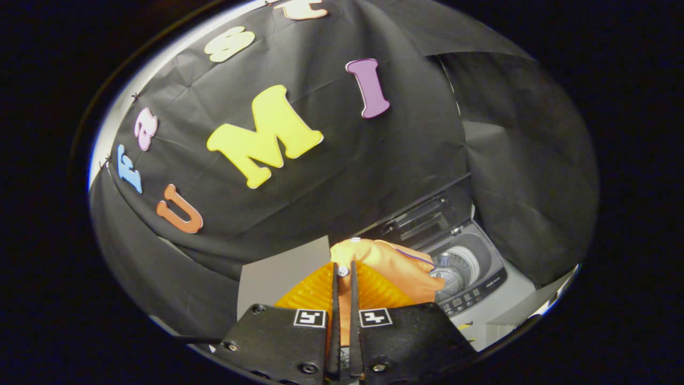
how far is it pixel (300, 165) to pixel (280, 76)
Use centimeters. about 38.6 centimetres
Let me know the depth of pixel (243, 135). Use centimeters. about 47.2 centimetres
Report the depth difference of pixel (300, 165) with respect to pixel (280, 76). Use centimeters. about 22.5 centimetres
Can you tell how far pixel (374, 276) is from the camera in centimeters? about 11.3 centimetres
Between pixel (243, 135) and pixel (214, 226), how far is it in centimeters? about 54.7 centimetres
